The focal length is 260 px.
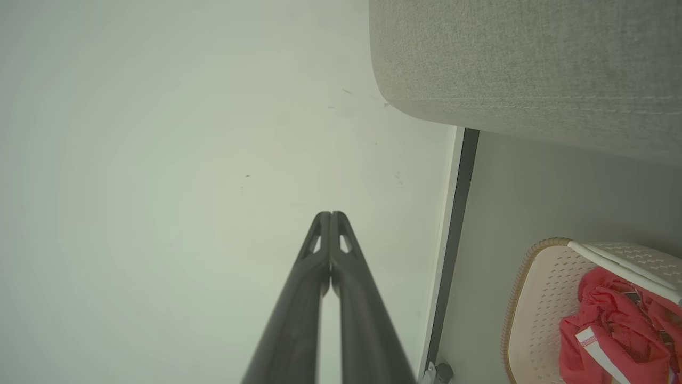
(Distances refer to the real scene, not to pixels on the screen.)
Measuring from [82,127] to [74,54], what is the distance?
14.4 centimetres

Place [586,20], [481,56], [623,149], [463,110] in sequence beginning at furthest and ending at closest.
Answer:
[463,110], [481,56], [623,149], [586,20]

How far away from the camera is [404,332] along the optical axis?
94.2 cm

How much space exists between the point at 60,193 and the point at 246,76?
52.2 centimetres

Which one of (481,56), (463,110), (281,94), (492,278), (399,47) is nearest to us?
(481,56)

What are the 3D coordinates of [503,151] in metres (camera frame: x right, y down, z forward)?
(0.379, -0.138, 0.596)

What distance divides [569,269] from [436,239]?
1.334 feet

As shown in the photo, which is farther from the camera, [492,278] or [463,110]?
[492,278]

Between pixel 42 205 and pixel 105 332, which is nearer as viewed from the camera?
pixel 42 205

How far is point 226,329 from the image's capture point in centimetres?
82.8

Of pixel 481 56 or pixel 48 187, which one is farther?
pixel 48 187

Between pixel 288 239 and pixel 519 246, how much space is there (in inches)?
22.20

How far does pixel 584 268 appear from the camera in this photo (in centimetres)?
38.2

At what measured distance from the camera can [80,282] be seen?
0.70 meters

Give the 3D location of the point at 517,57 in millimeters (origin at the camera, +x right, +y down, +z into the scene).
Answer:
(106, -92, 152)

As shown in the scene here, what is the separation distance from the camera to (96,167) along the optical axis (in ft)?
1.91

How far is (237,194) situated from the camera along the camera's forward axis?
65.5cm

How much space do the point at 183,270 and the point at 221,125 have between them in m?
0.42

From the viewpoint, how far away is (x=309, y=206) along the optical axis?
693mm

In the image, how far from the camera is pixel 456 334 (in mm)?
865

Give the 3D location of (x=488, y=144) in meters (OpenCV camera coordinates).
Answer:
(0.369, -0.166, 0.643)

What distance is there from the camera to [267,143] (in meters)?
0.61

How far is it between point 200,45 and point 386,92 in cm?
39.8
